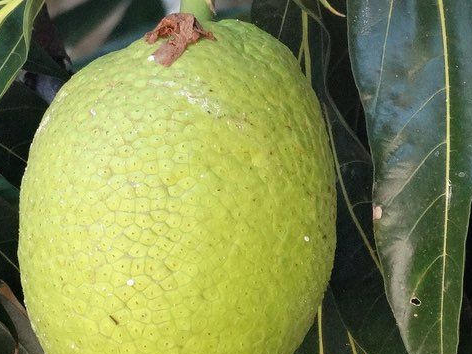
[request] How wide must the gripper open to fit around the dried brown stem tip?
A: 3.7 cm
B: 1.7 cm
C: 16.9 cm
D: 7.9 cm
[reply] B: 1.7 cm
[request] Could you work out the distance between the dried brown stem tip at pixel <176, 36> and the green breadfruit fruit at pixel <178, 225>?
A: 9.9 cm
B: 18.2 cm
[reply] A: 9.9 cm
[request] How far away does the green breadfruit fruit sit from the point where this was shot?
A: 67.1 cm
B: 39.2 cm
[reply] A: 67.1 cm
